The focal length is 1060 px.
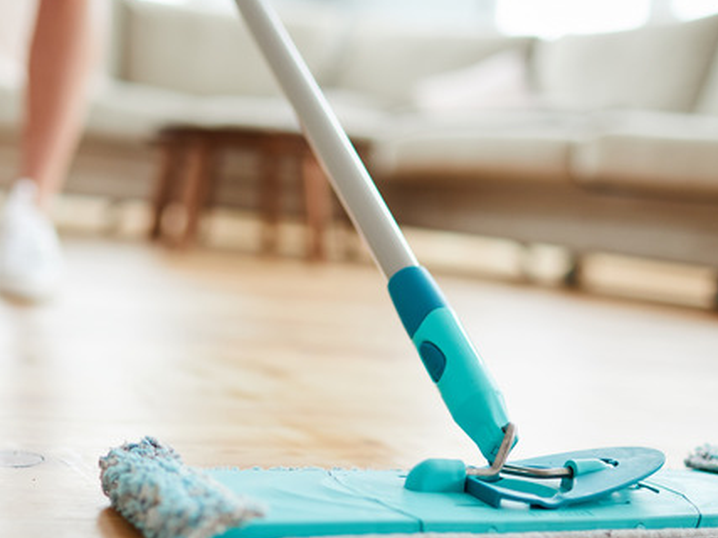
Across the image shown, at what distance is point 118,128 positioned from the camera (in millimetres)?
3135

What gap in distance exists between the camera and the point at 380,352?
1.15 meters

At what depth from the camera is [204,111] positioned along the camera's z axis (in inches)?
134

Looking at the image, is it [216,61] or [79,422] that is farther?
[216,61]

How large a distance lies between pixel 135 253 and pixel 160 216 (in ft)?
2.01

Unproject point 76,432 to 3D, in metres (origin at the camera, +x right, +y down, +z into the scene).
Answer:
(-0.16, 0.10, 0.60)

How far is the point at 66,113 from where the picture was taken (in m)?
1.38

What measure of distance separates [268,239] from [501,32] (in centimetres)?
130

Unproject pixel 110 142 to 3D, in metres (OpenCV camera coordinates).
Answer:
(-0.76, -0.39, 3.20)

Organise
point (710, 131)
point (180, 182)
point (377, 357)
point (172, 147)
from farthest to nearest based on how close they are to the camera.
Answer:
1. point (180, 182)
2. point (172, 147)
3. point (710, 131)
4. point (377, 357)

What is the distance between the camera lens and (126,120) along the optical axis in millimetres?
3143

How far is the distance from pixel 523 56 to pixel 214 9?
3.73 feet

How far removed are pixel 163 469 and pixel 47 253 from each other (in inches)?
34.5

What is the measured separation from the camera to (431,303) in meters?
0.56

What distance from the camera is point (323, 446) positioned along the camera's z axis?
0.65m

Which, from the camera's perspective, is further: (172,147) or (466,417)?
(172,147)

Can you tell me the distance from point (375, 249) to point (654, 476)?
0.19 meters

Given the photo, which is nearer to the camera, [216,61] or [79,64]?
[79,64]

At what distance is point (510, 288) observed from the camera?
2.47m

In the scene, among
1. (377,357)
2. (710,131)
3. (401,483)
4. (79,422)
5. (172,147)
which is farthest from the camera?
(172,147)

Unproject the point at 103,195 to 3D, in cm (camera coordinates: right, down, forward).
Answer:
(-80, -23, 326)

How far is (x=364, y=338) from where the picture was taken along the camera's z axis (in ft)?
4.12

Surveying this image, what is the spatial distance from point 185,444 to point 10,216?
78 centimetres
